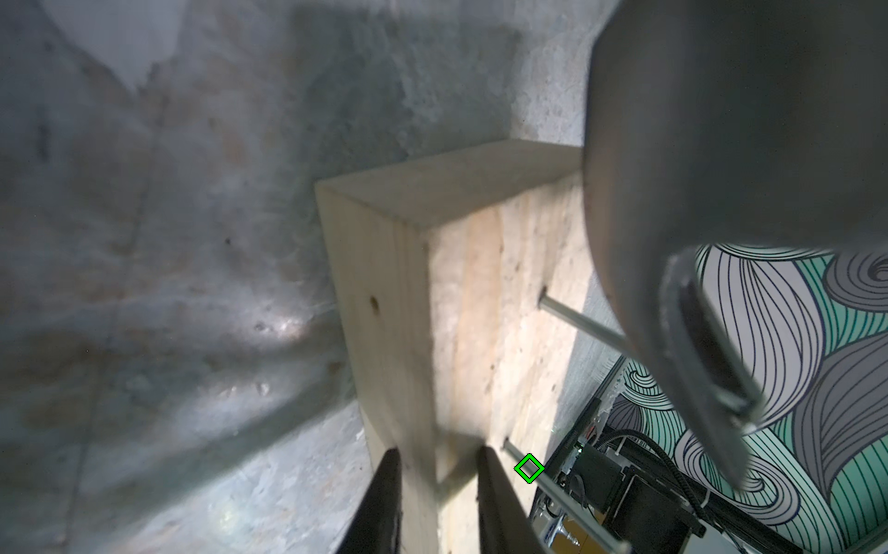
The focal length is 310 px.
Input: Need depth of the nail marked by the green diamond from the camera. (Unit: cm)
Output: approx. 10.2 cm
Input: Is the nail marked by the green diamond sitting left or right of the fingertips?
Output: right
